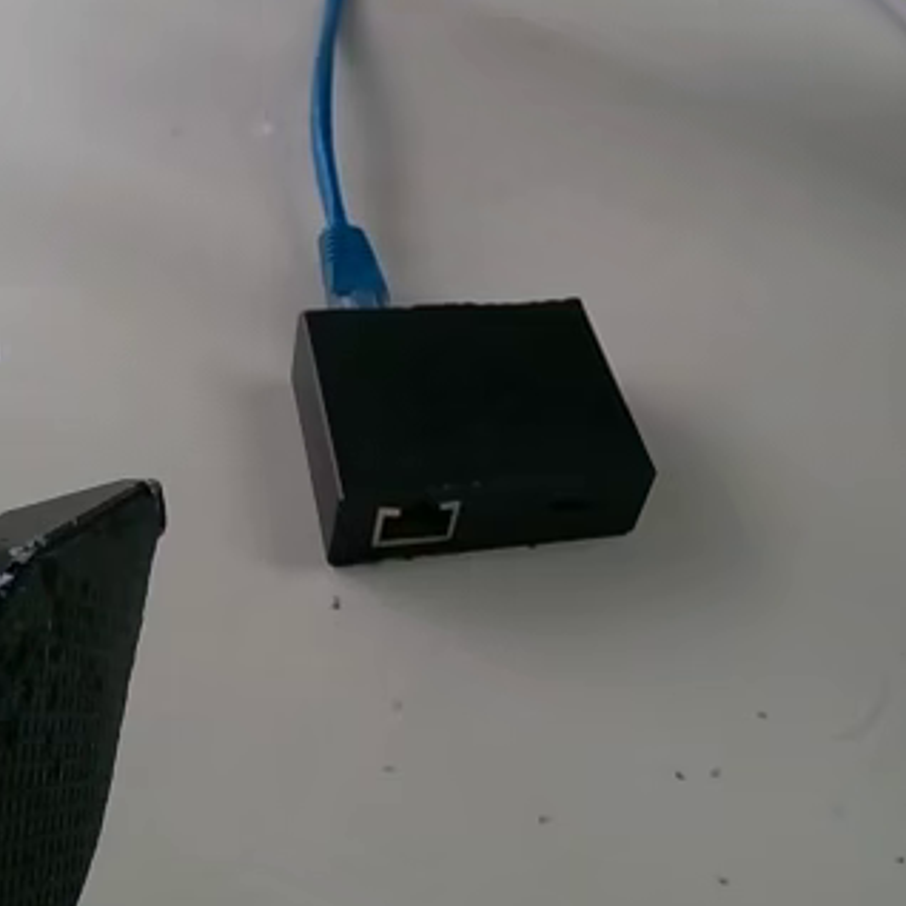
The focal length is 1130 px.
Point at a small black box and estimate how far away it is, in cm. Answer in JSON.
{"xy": [465, 425], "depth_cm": 18.9}
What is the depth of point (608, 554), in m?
0.20
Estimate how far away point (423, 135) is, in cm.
26.9
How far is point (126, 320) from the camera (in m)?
0.22
